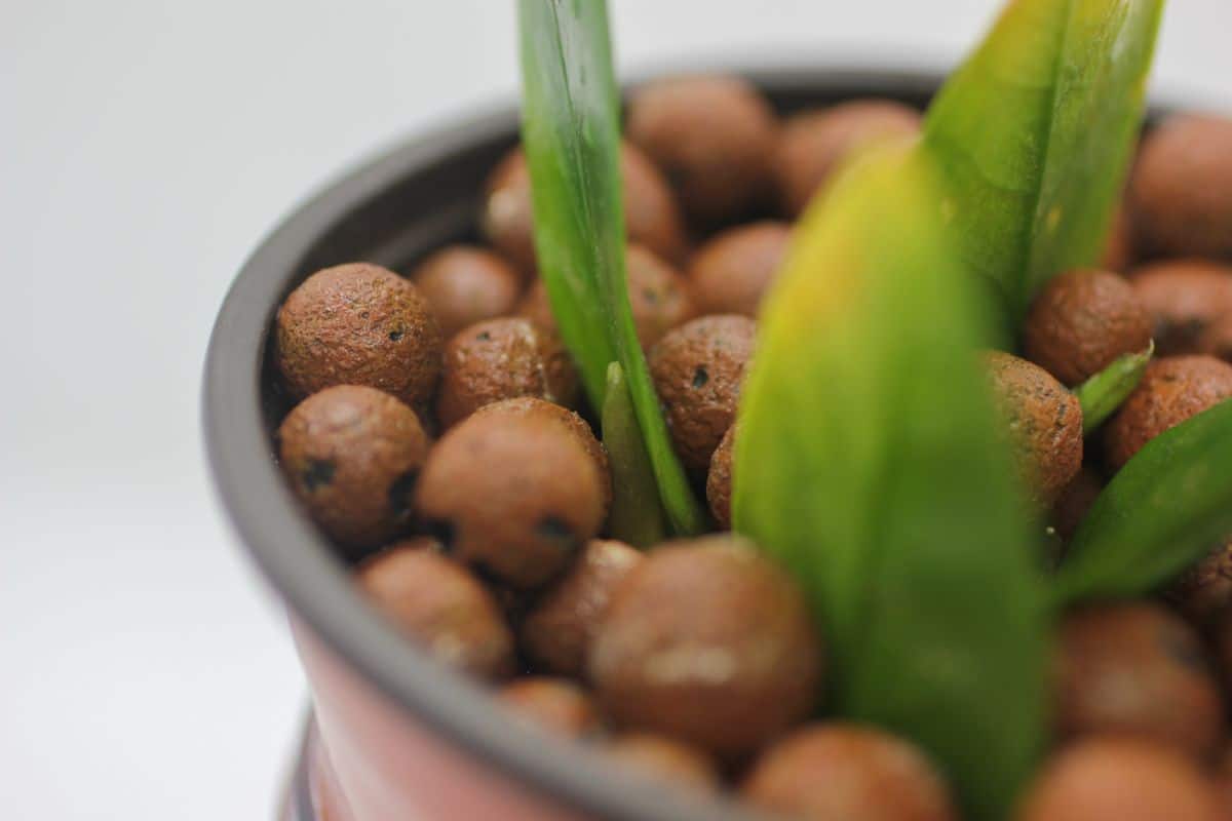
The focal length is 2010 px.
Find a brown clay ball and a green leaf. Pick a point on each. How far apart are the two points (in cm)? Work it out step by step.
Brown clay ball: at (707, 649), depth ≈ 13.1 cm
Green leaf: at (629, 470), depth ≈ 16.2 cm
Difference across the image ≈ 1.2 cm
Depth difference = 16.2 − 13.1 = 3.1 cm
Total distance = √(difference across the image² + depth difference²) = √(1.2² + 3.1²) = 3.3 cm
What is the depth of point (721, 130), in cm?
20.2
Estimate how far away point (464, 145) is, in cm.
19.5
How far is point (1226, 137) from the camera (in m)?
0.20
